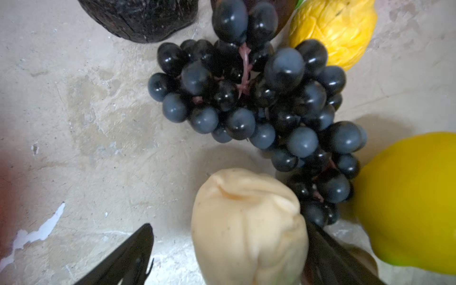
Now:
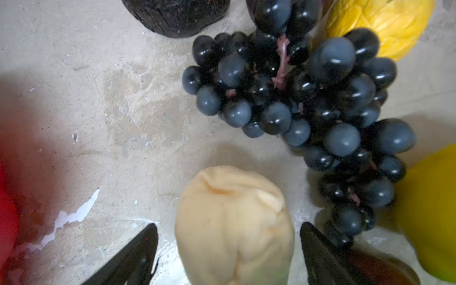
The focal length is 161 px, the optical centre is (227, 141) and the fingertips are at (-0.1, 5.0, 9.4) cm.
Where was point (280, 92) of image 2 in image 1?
[246, 98]
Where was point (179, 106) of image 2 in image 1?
[150, 112]
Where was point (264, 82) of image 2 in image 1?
[228, 89]
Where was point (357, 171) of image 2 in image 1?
[320, 170]
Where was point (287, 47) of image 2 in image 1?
[248, 55]
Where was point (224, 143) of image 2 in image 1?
[197, 148]
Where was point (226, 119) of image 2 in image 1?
[193, 126]
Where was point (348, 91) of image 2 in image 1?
[302, 98]
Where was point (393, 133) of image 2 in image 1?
[345, 134]
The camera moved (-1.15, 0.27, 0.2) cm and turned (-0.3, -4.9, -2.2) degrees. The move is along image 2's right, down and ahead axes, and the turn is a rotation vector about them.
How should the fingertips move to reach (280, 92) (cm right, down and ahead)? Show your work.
In image 1: (246, 98)
Lens distortion: small
With the camera's turn undone = (246, 98) rotated by (0.3, 4.9, 2.2) degrees = (262, 98)
Disparity in x = 262 − 280 = -18 px
Pixels from centre = 262 − 227 = 35 px
Depth = (focal length × move right − pixels from centre × move ahead) / disparity = (161 × (-1.15) − 35 × 0.2) / (-18) = (-185.15 − 7) / (-18) = -192.15 / (-18) = 10.7 cm
Right of the camera ≈ 3.5 cm
Down from the camera ≈ -3.1 cm
Offset = (right, down, depth) − fingertips = (3.5, -3.1, 10.7) − (-0.1, 5.0, 9.4) = (3.6, -8.1, 1.3) cm
Between the fingers? no
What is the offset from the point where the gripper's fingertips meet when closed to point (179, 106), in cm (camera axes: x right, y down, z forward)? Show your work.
In image 1: (150, 112)
Lens distortion: small
With the camera's turn undone = (150, 112) rotated by (0.3, 4.9, 2.2) degrees = (167, 110)
Disparity in x = 167 − 179 = -12 px
Pixels from centre = 167 − 227 = -60 px
Depth = (focal length × move right − pixels from centre × move ahead) / disparity = (161 × (-1.15) − (-60) × 0.2) / (-12) = (-185.15 − (-12)) / (-12) = -173.15 / (-12) = 14.4 cm
Right of the camera = (x − centre x) × depth / focal length = (179 − 227) × 14.4 / 161 = -4.3 cm
Down from the camera = (y − centre y) × depth / focal length = (106 − 141) × 14.4 / 161 = -3.1 cm
Offset = (right, down, depth) − fingertips = (-4.3, -3.1, 14.4) − (-0.1, 5.0, 9.4) = (-4.2, -8.1, 5.0) cm
Between the fingers? no
